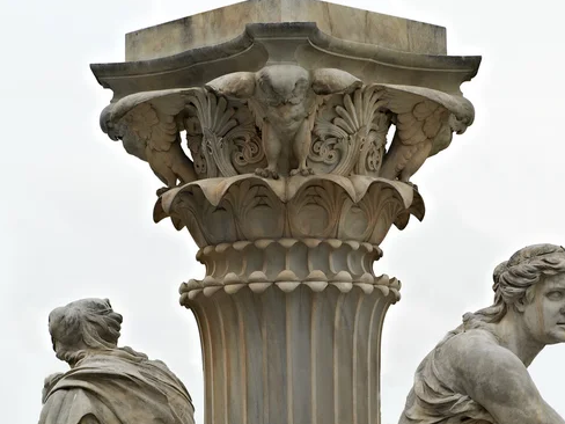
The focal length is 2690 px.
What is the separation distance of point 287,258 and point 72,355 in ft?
5.68

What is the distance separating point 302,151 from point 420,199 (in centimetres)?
134

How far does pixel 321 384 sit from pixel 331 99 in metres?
2.03

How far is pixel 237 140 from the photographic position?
19.2m

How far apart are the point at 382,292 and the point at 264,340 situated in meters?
0.96

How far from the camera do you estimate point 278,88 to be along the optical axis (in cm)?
1867

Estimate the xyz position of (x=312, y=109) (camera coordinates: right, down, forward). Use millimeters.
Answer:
(208, -720, 18937)

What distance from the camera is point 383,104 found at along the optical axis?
19310mm

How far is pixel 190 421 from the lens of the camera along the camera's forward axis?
19691 mm

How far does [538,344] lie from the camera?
1846cm

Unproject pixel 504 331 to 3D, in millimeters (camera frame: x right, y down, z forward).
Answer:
(1518, 820, 18434)

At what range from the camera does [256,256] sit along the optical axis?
763 inches

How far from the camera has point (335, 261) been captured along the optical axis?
762 inches

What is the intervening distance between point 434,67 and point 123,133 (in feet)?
7.62

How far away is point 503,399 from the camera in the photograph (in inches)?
707

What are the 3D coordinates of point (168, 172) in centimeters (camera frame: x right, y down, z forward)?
(-84, -29, 1978)

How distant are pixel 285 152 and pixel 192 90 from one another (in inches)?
32.3

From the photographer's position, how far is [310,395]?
753 inches
